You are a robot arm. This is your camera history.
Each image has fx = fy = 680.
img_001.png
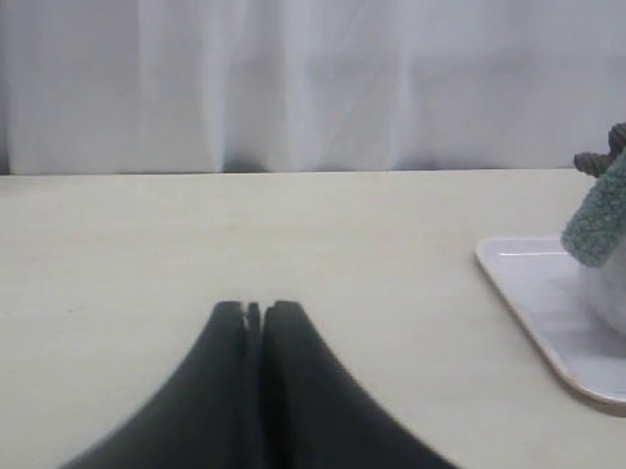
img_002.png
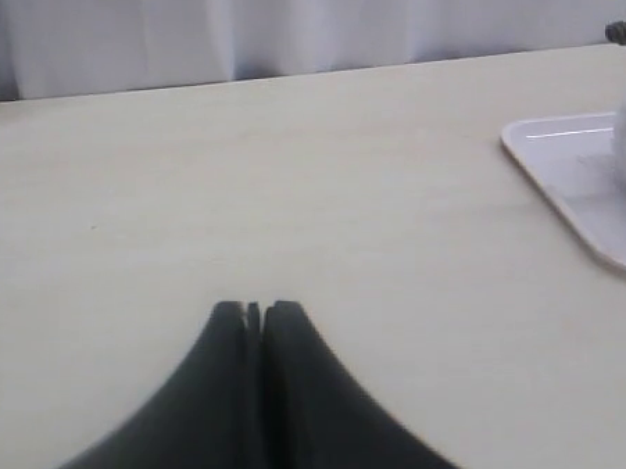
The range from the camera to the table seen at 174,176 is 536 millimeters.
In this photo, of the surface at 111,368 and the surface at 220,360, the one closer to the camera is the surface at 220,360.
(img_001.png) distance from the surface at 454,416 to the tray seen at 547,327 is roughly 123 millimeters
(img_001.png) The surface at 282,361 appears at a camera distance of 94 millimeters.
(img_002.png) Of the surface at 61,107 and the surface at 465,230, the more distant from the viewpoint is the surface at 61,107.
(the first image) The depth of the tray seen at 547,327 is 500 millimeters.
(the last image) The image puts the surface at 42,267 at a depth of 444 millimeters.
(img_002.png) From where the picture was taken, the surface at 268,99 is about 650 millimeters away.
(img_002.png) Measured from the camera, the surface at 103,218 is 490 millimeters away.
